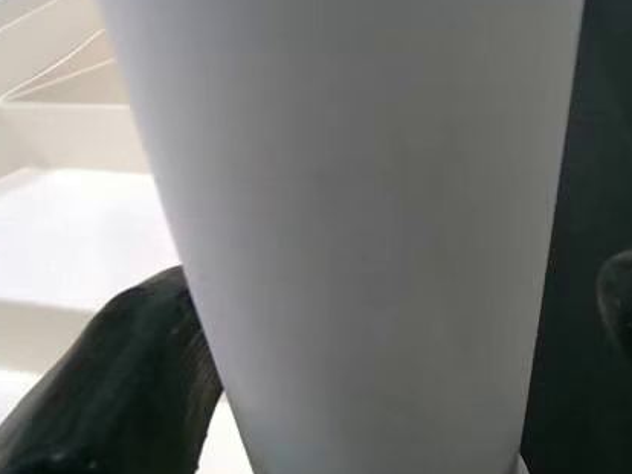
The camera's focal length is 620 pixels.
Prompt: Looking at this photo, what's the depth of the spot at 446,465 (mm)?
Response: Roughly 68 mm.

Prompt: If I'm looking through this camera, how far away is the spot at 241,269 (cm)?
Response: The depth is 5.9 cm.

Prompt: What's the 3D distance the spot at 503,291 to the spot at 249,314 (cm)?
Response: They're about 2.5 cm apart.

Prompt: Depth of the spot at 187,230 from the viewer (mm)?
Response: It's 62 mm away.

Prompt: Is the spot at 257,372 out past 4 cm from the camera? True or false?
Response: True.

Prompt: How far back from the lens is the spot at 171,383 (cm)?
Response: About 7.0 cm.

